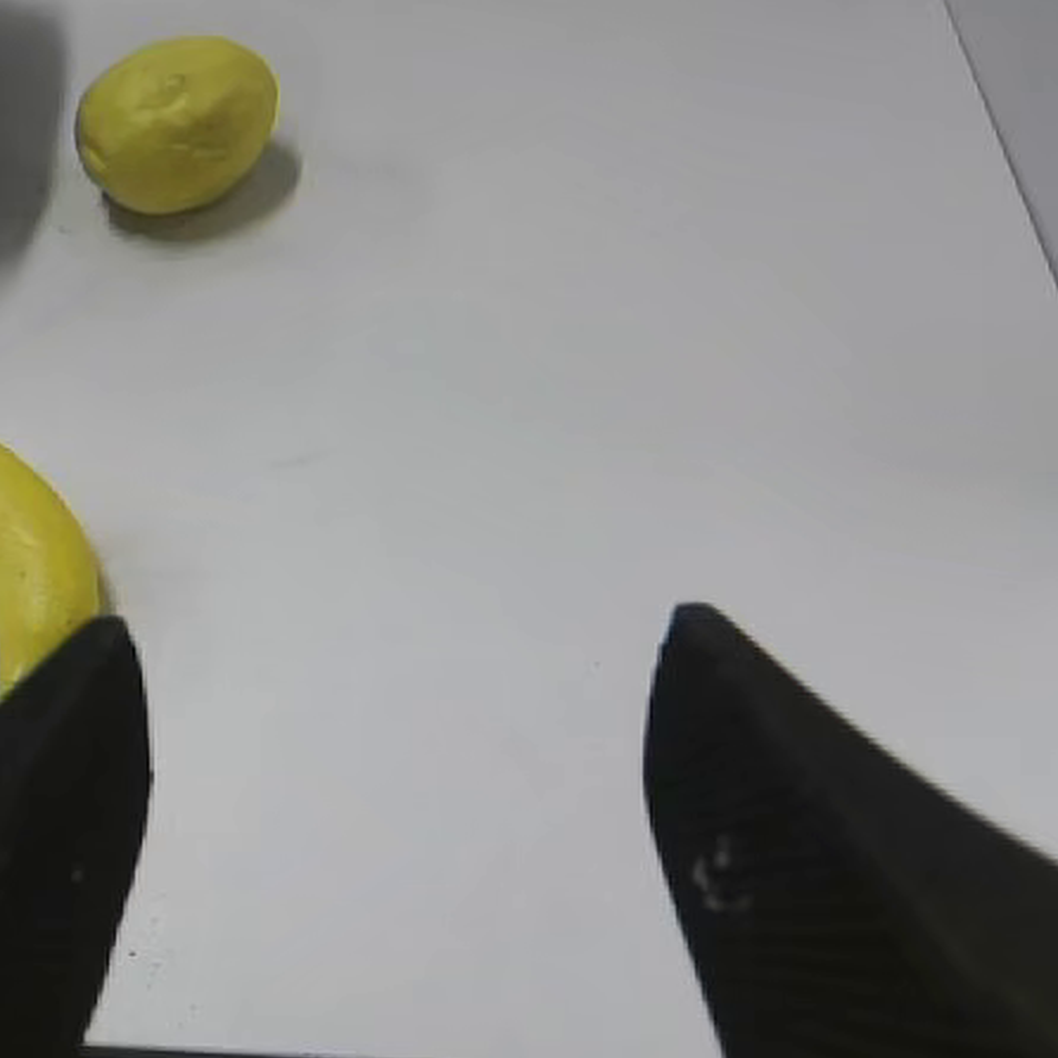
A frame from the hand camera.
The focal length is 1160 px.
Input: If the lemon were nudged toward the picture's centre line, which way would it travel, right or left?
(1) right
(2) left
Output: (1)
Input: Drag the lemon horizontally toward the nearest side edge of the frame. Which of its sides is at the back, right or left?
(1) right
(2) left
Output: (1)
